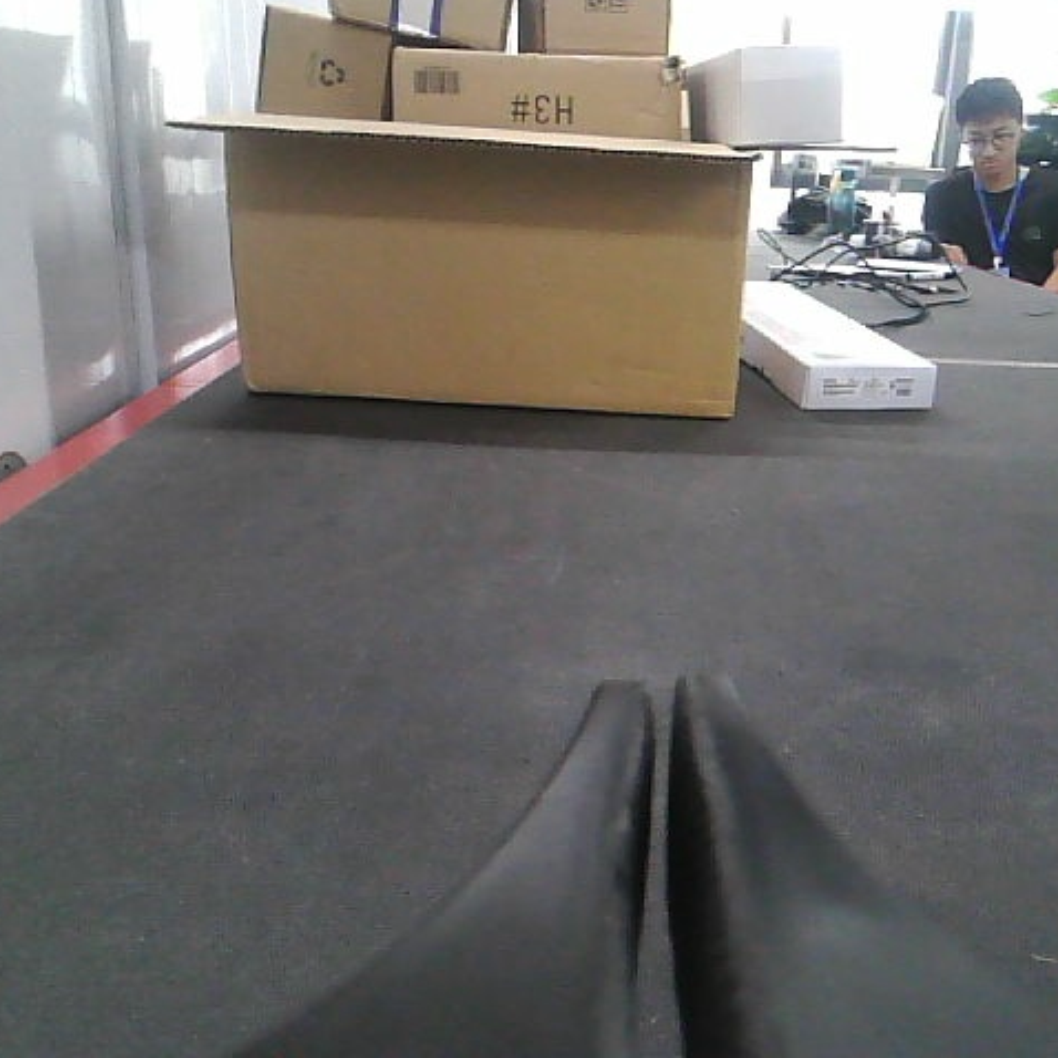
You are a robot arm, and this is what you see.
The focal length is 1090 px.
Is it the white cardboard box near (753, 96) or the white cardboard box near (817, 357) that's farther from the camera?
Given the white cardboard box near (753, 96) and the white cardboard box near (817, 357), the farther one from the lens is the white cardboard box near (817, 357).

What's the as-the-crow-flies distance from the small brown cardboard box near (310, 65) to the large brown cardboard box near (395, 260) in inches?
From the small brown cardboard box near (310, 65) to the large brown cardboard box near (395, 260) it is 7.2 inches.

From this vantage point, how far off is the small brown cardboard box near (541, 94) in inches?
From the viewpoint of this photo, the small brown cardboard box near (541, 94) is 37.8 inches away.

